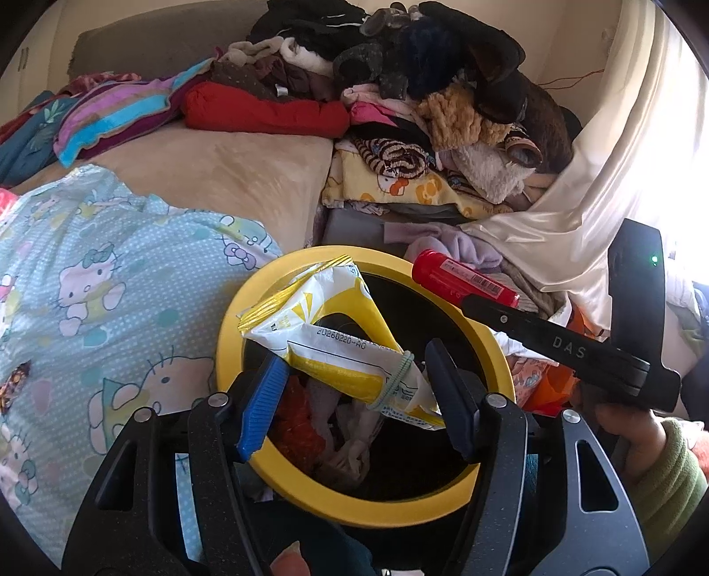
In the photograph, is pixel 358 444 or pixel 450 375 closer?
pixel 450 375

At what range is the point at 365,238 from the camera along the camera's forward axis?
83.1 cm

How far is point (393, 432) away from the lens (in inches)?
13.80

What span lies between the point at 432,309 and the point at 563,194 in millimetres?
778

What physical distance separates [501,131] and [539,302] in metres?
0.501

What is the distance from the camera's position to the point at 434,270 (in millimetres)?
227

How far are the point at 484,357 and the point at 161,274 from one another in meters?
0.348

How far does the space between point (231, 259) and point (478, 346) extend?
0.952 ft

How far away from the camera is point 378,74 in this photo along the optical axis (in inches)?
25.54

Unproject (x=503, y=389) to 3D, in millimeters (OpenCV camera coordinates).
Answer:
(147, 106, 227)

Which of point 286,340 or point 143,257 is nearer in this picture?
point 286,340

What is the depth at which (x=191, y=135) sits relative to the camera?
555 millimetres

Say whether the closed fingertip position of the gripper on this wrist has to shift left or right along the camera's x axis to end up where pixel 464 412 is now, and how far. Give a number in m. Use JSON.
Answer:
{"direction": "right", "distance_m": 0.033}

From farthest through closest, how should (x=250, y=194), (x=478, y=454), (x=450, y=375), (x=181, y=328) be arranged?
(x=250, y=194), (x=181, y=328), (x=450, y=375), (x=478, y=454)

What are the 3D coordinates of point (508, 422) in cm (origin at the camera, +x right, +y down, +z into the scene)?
(4.4, 4.0, 6.1)

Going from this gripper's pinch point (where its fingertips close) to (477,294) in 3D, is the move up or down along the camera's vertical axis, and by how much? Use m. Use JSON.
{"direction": "up", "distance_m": 0.025}

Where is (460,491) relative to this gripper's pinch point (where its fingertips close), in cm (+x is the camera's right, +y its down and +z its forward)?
(7.6, 11.4, 1.0)

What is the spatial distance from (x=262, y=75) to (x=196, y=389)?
854 mm

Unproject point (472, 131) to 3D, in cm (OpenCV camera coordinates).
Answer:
(34.0, -43.3, 64.5)

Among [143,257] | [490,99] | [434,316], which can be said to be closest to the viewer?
[143,257]

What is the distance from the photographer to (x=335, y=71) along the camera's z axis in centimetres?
65.7

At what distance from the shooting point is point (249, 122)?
617mm

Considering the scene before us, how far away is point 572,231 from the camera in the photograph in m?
0.607

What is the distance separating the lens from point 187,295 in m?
0.224

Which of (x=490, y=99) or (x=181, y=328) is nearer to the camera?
(x=181, y=328)

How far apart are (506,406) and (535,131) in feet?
3.132

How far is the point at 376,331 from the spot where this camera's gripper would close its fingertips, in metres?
0.016
